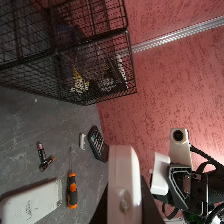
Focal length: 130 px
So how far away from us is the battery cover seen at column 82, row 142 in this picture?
49.3 cm
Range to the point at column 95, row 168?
55.5 cm
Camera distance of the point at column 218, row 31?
67.9 cm
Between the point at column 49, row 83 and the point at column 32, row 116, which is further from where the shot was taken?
The point at column 49, row 83
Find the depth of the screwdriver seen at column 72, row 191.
35.2 cm
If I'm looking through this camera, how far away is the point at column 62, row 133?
40.2 cm
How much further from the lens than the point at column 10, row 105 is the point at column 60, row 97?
15.8 cm
